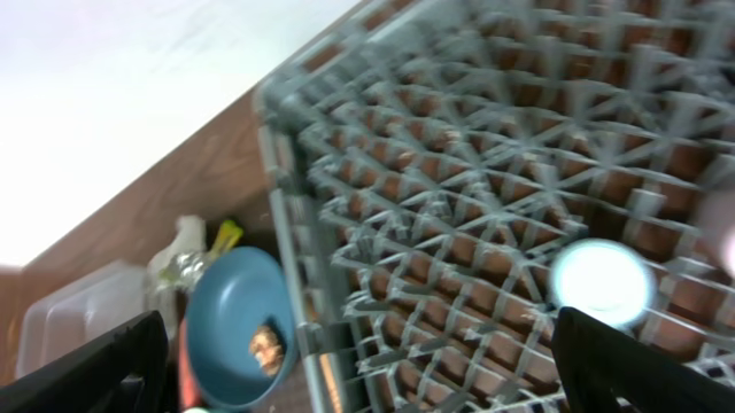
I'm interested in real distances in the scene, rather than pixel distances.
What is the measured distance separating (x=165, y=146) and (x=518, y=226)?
2.210 ft

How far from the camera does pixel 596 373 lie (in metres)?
0.080

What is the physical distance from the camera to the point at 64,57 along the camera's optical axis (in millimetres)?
529

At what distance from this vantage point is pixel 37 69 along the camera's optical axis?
53.3cm

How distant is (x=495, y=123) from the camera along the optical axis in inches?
16.28

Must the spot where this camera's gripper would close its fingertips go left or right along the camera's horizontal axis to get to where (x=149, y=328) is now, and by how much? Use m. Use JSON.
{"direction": "left", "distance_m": 0.048}

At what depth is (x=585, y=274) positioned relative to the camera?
257mm

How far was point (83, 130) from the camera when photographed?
64.7 cm

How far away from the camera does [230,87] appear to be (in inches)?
25.89

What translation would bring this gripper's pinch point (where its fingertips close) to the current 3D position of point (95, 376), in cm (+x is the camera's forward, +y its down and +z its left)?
(-3.0, -0.4, 4.7)

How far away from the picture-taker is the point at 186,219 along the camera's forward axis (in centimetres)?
62.9

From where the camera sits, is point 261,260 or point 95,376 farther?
point 261,260

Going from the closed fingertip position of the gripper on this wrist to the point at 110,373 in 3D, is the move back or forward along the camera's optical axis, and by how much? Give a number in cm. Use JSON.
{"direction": "back", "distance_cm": 2.7}

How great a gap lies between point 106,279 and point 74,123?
10.72 inches

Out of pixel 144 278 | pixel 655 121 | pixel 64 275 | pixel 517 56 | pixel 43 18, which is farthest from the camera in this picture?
pixel 64 275

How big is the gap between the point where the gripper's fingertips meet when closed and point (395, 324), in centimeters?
34.9

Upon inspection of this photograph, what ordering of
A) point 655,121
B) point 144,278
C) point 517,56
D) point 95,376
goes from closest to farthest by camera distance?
1. point 95,376
2. point 655,121
3. point 517,56
4. point 144,278

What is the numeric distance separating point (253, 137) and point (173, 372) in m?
0.404

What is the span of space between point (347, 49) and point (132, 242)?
0.590 m

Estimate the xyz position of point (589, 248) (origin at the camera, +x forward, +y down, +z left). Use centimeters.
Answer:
(26.0, 3.1, -15.8)

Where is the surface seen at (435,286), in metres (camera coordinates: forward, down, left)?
(0.414, 0.091, -0.080)

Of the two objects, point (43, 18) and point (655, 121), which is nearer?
point (655, 121)

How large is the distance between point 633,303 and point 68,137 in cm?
82.9

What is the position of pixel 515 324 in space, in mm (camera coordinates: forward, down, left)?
(362, 117, -147)

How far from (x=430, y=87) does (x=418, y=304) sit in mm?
262

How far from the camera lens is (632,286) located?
0.242 meters

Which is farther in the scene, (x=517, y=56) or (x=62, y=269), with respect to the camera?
(x=62, y=269)
